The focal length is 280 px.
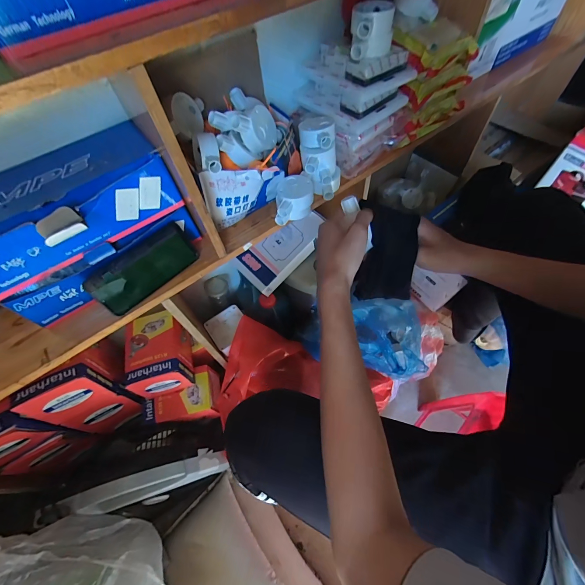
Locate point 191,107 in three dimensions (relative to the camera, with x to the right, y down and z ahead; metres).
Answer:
(-0.171, -0.312, 0.471)

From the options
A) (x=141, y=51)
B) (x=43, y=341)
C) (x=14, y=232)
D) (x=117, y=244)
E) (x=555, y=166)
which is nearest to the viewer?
(x=141, y=51)

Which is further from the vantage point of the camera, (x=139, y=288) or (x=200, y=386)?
(x=200, y=386)

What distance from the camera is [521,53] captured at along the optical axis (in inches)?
31.89

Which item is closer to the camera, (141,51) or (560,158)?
(141,51)

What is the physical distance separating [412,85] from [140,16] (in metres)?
0.450

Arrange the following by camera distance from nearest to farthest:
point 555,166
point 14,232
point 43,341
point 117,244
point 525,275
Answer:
point 14,232
point 525,275
point 117,244
point 43,341
point 555,166

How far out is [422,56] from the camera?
50.0cm

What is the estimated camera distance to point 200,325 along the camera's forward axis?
801mm

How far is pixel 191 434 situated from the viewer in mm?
688

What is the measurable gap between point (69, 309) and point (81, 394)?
0.670ft

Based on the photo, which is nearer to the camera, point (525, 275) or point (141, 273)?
point (525, 275)

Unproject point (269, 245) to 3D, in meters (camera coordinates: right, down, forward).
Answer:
(-0.057, -0.113, 0.678)

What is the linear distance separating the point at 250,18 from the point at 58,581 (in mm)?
809

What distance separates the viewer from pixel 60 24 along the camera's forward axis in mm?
261

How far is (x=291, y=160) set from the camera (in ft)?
1.668

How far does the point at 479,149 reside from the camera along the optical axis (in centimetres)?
106.9

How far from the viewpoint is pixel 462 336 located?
806 mm

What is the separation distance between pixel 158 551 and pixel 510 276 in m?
0.777

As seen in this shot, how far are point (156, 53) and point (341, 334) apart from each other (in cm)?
33.5

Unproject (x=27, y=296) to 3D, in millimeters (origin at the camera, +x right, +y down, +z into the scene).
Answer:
(-377, 6, 398)

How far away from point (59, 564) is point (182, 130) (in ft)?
2.331

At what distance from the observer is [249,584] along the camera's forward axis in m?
0.615
